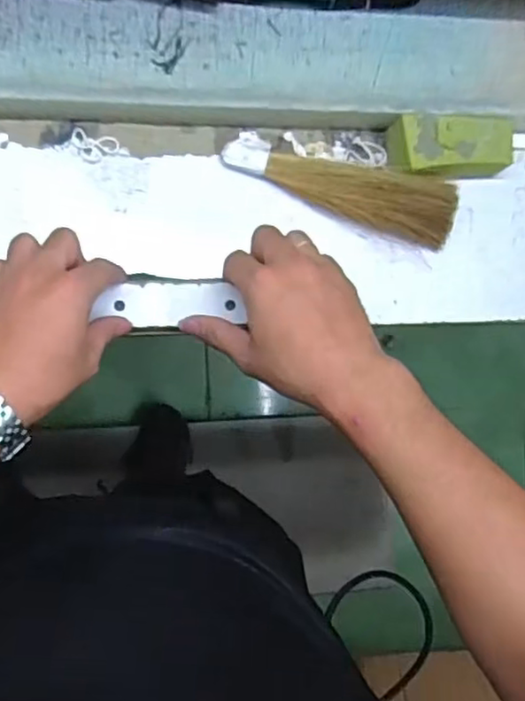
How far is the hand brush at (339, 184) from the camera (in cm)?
50.6
